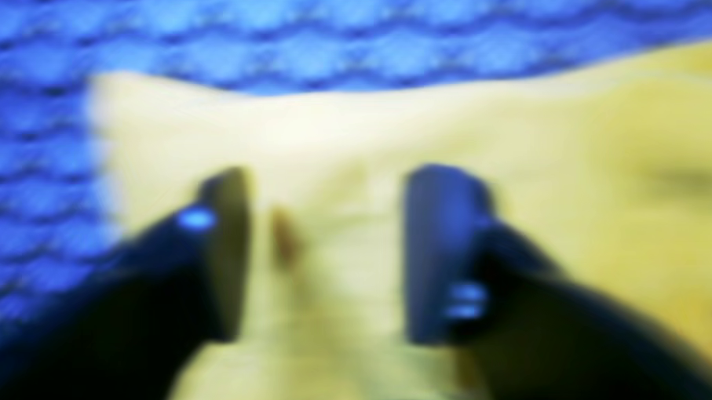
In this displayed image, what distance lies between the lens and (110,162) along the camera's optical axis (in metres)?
0.187

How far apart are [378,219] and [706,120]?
12.7cm

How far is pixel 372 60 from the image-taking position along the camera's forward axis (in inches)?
6.95

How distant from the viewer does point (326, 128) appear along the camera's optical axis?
0.173 meters

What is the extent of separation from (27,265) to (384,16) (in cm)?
20.3

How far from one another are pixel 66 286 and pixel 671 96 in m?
0.272

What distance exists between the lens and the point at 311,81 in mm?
180

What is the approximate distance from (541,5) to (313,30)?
8.8 cm

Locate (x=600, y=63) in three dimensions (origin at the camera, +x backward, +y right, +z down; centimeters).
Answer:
(-17.0, 9.3, -5.2)

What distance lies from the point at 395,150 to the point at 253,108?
0.063m

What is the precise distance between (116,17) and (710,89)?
0.775 feet

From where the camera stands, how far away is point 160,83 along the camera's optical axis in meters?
0.181

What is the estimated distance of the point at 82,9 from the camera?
0.585ft

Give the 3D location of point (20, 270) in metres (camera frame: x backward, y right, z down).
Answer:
(-0.197, -0.165, 0.035)

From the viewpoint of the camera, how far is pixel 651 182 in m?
0.173

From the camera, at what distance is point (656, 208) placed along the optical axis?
0.570ft

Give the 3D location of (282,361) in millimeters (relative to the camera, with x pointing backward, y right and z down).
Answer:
(-176, -31, 69)

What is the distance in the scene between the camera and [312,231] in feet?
0.557
